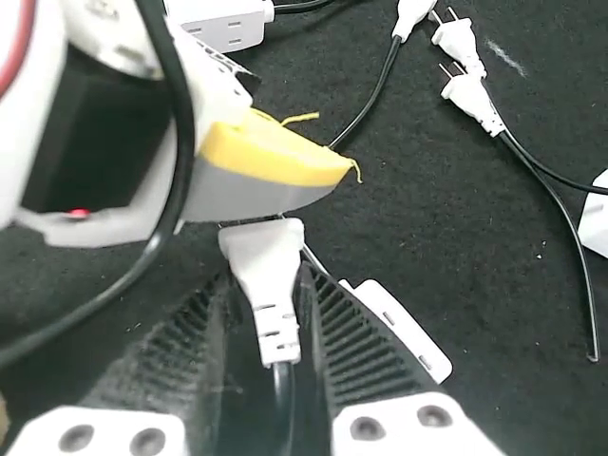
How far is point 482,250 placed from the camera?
8.47 inches

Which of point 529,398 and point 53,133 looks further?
point 529,398

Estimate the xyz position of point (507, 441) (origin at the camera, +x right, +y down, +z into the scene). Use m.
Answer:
(0.087, 0.091, 0.180)

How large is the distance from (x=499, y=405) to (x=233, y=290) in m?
0.139

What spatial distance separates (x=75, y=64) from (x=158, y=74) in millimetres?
13

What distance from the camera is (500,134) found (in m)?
0.237

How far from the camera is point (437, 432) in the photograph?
0.072m

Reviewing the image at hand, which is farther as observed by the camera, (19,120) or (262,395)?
(262,395)

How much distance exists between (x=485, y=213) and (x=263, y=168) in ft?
0.537

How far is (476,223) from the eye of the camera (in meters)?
0.221

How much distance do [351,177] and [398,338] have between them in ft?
0.453

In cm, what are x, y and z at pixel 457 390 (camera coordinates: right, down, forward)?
(6.8, 7.3, 18.6)

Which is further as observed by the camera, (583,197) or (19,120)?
(583,197)

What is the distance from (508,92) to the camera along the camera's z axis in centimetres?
26.0

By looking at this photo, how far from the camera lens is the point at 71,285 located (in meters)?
0.183

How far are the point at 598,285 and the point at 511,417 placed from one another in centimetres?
8.4

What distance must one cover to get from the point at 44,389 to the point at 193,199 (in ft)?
0.418

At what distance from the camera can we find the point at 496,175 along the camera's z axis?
0.769ft

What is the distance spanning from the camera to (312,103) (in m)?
0.240

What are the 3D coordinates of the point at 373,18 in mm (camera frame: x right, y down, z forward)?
(47, -128, 272)

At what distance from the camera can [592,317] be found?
0.203 meters

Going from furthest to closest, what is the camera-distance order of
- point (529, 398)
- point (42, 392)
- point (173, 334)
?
point (529, 398) → point (42, 392) → point (173, 334)

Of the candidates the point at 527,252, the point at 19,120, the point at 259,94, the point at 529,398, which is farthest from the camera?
the point at 259,94
